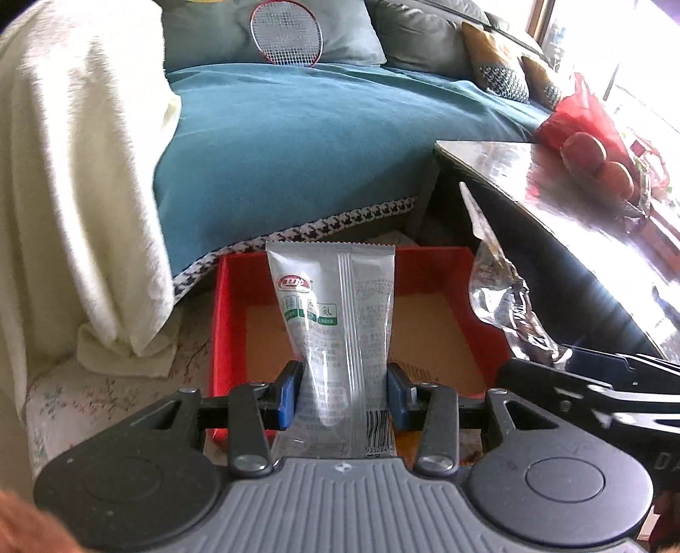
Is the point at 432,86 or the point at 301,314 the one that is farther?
the point at 432,86

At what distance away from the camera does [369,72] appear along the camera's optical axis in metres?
0.616

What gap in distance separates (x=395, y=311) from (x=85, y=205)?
331mm

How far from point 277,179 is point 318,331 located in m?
0.202

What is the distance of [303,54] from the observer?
62.0 cm

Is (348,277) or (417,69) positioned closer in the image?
(348,277)

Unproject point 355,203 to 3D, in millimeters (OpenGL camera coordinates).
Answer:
(13, 106, -359)

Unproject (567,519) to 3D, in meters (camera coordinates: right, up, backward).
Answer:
(0.041, -0.041, -0.035)

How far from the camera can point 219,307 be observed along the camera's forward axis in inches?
10.09

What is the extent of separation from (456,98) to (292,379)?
69.3cm

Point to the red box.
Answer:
(225, 323)

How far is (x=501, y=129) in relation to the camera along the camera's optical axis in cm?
52.2

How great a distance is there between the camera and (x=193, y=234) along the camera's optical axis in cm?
25.9

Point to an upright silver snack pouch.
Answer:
[336,311]

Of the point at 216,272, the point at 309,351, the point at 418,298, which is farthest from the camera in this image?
the point at 418,298

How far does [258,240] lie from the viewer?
0.308 meters

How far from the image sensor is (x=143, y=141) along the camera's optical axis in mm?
191

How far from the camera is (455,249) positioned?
357 millimetres

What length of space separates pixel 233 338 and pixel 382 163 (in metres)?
0.259
